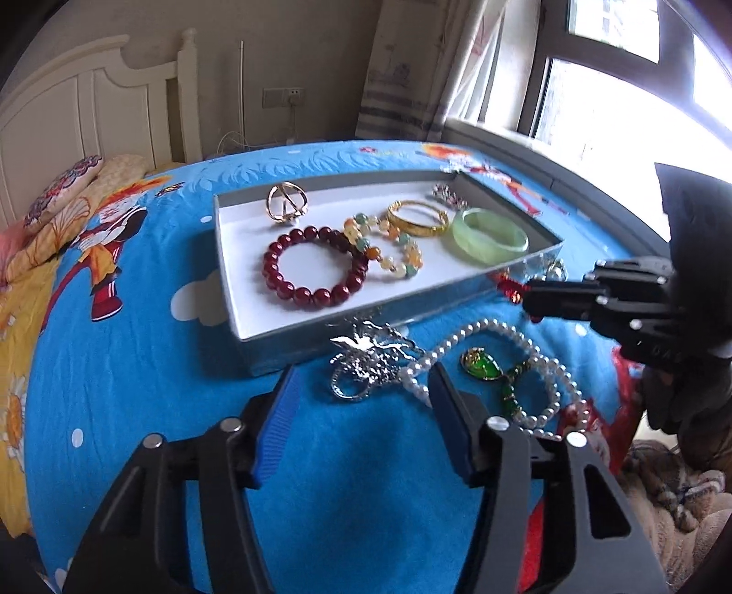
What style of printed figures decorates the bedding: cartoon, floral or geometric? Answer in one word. Cartoon
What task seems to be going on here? Pieces of jewelry seem to be getting sorted into or out of an open box.
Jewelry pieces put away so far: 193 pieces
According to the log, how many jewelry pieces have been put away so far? 193 pieces
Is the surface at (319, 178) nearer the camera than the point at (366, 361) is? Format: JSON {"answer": false}
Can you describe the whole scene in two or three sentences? An open box with a white interior sits on a bright blue, cartoon-printed cloth and holds bracelets, bangles and other jewelry. More jewelry, including a string of pearl-like beads and a silver ornament, lies in front of it, with black gripper parts at the bottom and right. A pale headboard, pillows, a curtain and a bright window are in the background.
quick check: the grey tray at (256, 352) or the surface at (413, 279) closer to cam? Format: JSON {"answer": "grey tray at (256, 352)"}
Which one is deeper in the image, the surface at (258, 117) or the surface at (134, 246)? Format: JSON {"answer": "surface at (258, 117)"}
